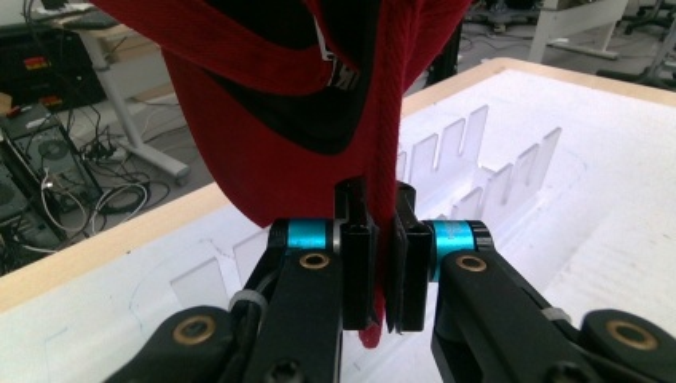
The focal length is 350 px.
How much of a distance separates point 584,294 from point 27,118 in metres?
1.712

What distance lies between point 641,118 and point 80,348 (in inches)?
23.70

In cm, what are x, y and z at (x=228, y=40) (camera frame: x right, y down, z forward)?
(-3.0, -4.1, 9.3)

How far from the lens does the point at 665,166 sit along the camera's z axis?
1.114ft

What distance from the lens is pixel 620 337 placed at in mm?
54

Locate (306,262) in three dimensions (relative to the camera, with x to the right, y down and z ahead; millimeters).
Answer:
(-7, 15, 72)

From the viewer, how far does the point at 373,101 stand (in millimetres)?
81

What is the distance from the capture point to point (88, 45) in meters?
1.321

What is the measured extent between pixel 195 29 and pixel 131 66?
67.47 inches

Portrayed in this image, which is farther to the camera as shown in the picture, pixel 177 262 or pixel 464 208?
pixel 177 262

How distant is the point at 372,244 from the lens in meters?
0.082

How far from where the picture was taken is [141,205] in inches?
53.12

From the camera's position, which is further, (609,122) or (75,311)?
(609,122)

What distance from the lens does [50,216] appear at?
3.825ft

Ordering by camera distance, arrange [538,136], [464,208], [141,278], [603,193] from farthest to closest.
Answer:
[538,136] → [603,193] → [141,278] → [464,208]

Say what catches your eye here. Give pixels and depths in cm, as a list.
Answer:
- rack [479, 168]: 35.3 cm

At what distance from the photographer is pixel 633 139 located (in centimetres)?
38.0

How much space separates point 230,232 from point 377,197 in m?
0.239
